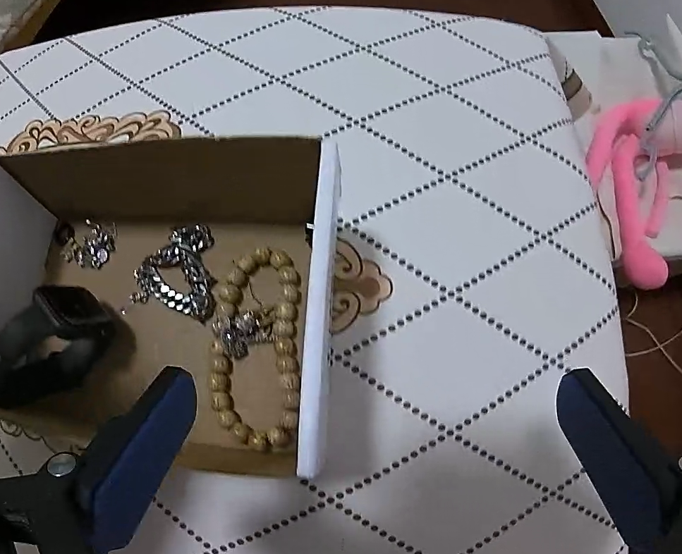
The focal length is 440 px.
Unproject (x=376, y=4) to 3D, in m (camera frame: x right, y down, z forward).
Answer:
(0.076, -0.666, 0.915)

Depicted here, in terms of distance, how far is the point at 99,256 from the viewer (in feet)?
0.714

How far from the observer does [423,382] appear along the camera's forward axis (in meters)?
0.197

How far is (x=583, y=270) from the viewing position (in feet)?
0.693

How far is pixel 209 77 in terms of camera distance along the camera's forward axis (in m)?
0.261

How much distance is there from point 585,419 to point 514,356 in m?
0.113

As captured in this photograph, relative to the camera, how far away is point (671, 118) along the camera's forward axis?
1.538 ft

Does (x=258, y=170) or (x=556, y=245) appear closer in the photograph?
(x=258, y=170)

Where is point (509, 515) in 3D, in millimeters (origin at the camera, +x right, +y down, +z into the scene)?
(77, 115, 174)

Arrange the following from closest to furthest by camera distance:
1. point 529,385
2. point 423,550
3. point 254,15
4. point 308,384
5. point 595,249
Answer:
point 308,384 → point 423,550 → point 529,385 → point 595,249 → point 254,15

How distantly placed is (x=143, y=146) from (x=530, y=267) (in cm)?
19.5

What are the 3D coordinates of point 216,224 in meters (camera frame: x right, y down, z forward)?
(-0.066, -0.027, 0.222)

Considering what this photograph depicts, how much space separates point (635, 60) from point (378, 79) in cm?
62.1

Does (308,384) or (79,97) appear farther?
(79,97)

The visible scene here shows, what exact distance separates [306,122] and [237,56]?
81mm

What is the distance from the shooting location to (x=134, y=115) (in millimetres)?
253

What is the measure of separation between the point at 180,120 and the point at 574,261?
0.250 metres

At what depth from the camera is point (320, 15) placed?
27.9 centimetres

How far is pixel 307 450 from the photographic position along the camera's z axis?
0.121 metres

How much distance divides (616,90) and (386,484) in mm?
696

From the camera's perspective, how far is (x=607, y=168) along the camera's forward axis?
1.650 feet

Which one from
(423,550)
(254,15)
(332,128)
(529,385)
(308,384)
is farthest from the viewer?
(254,15)

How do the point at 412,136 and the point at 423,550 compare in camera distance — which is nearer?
the point at 423,550
